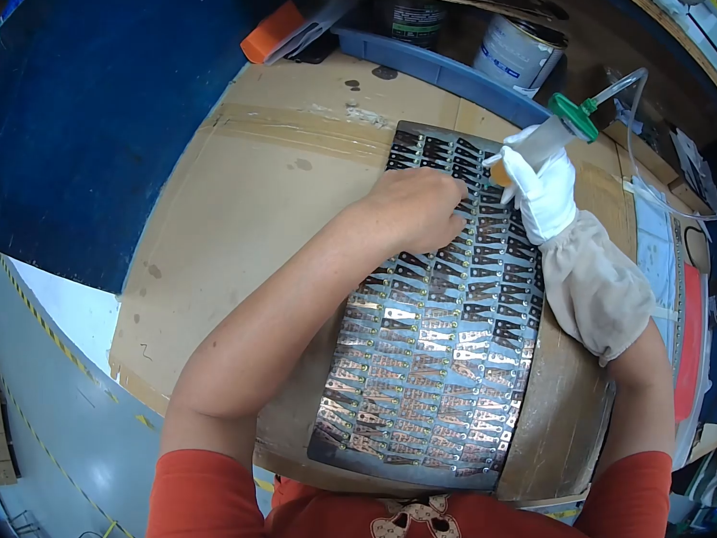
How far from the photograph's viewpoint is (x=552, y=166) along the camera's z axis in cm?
20.7

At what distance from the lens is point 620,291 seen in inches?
7.40

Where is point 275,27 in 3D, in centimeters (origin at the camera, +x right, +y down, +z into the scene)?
(-15.2, -42.0, 37.3)

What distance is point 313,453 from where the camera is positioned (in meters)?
0.248

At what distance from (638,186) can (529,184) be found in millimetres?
273

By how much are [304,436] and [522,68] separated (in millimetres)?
505

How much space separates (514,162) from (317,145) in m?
0.236

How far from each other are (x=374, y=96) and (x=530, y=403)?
0.438 metres

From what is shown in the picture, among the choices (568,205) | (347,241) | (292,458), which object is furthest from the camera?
(292,458)

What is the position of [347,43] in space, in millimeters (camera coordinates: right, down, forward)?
(-23, -361, 372)

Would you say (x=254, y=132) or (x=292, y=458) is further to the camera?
(x=254, y=132)

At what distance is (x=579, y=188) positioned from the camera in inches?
11.32

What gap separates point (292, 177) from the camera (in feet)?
1.095

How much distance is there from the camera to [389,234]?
0.189 meters

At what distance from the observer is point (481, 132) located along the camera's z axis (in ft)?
1.174

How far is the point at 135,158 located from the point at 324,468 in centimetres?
42.3

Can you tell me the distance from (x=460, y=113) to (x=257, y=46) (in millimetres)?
346

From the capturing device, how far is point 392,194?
0.208 metres

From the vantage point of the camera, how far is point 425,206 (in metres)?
0.203

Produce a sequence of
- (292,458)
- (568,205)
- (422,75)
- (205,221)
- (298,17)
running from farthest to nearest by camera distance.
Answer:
(298,17) → (422,75) → (205,221) → (292,458) → (568,205)

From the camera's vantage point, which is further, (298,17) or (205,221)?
(298,17)

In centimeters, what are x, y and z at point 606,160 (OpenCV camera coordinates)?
(45.4, -19.5, 37.0)
